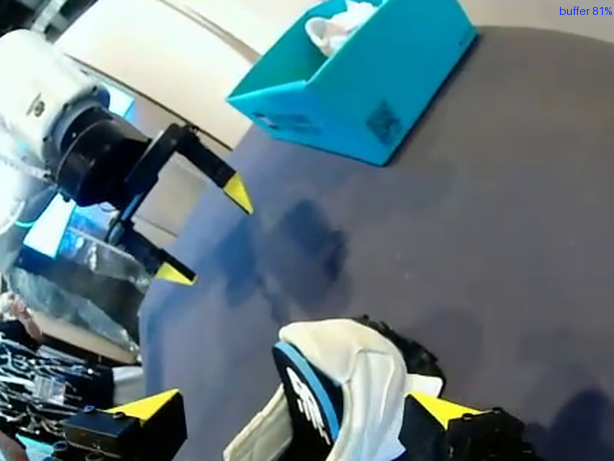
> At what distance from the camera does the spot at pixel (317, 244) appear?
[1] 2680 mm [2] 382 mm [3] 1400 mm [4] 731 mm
[2]
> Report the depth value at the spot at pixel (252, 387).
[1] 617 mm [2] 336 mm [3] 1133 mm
[2]
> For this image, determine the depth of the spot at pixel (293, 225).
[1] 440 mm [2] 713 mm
[1]
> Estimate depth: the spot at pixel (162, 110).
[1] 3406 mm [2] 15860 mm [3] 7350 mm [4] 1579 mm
[4]
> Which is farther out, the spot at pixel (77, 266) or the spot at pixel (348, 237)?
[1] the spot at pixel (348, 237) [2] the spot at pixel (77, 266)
[2]
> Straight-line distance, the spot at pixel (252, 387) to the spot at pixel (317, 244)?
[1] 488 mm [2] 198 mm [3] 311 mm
[2]
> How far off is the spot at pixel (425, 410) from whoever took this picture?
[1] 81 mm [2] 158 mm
[1]
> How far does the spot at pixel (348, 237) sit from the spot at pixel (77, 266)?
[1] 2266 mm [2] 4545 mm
[1]
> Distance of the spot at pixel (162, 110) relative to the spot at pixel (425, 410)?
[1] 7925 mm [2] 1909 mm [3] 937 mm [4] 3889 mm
[2]
